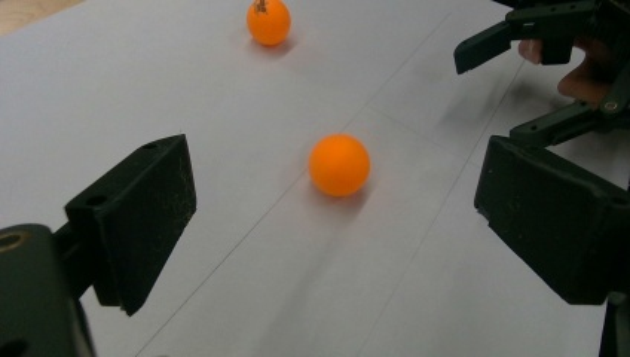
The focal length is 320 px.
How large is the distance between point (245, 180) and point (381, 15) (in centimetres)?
25.0

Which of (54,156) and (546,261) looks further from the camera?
(54,156)

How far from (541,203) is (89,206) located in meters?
0.097

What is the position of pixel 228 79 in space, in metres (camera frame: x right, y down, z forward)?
(-0.075, -0.086, 0.279)

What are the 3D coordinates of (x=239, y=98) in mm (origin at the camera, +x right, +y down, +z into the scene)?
(-62, -66, 267)

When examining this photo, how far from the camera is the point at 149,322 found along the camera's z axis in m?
0.172

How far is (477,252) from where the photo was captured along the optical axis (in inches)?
8.20

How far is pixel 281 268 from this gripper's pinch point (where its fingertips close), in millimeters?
107

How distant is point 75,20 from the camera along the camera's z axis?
310mm

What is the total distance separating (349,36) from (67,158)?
26.7 cm

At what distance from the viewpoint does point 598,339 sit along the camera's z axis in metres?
0.183

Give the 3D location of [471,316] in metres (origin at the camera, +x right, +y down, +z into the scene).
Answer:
(0.091, 0.080, 0.186)

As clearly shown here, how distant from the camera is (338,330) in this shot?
17.7cm

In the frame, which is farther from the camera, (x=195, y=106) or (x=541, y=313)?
(x=195, y=106)

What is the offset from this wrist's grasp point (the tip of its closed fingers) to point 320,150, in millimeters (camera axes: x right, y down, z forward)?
(-1, -13, 95)

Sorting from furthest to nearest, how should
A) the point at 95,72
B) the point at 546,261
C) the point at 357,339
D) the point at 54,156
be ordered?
the point at 95,72
the point at 54,156
the point at 357,339
the point at 546,261

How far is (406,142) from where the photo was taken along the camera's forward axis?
0.256 m

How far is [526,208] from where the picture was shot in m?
0.078

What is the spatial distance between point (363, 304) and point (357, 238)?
0.040m

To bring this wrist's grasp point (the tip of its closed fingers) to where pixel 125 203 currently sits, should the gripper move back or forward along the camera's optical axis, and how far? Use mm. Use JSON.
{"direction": "back", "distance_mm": 41}

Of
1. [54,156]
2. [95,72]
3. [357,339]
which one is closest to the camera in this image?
[357,339]

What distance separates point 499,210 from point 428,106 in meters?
0.211

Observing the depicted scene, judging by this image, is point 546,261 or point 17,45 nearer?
point 546,261

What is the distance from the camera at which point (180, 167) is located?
0.291 feet

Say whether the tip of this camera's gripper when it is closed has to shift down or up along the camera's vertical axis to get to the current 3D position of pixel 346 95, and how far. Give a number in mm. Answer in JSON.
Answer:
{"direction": "up", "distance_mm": 67}

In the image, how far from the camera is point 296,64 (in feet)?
0.972

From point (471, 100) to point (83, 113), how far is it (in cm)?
32.2
